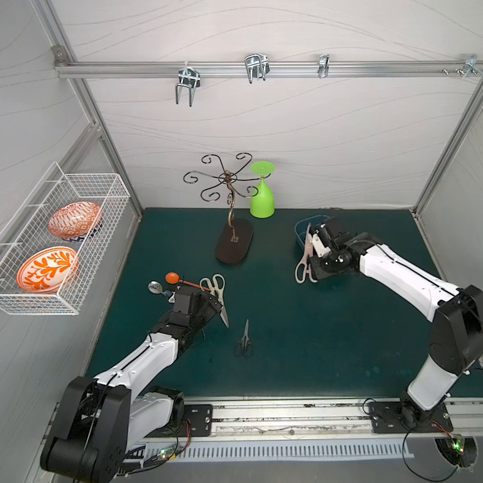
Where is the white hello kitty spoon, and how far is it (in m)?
(155, 287), 0.988 m
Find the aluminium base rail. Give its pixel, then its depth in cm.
(234, 419), 76.5 cm
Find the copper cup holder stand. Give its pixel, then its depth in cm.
(234, 245), 110.8 cm
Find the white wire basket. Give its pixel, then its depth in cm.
(55, 242), 71.9 cm
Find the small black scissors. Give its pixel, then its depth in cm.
(243, 346), 87.2 cm
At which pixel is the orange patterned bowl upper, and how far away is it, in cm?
(71, 221), 73.6 cm
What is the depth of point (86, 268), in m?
0.631
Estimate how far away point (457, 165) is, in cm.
102.9
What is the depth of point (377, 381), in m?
0.828
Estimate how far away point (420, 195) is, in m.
1.223
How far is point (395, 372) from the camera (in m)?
0.835
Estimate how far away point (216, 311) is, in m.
0.815
